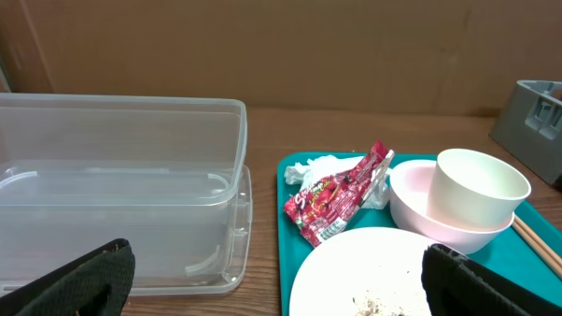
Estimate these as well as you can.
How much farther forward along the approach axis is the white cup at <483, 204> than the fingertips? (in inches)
About 5.5 in
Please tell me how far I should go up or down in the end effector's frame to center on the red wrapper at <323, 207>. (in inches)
4.8 in down
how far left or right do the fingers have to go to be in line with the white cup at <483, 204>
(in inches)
6.9 in right
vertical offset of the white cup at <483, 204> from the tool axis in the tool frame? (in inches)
3.3 in down
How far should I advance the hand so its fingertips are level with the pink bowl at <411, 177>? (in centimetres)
About 23.9 cm
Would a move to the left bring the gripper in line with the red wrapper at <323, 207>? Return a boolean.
False
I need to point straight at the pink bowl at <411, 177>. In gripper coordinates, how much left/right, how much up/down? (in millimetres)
156 mm right, then 117 mm down
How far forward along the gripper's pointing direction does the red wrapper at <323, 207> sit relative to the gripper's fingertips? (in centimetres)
About 18.7 cm
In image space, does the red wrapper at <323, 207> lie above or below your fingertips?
Above
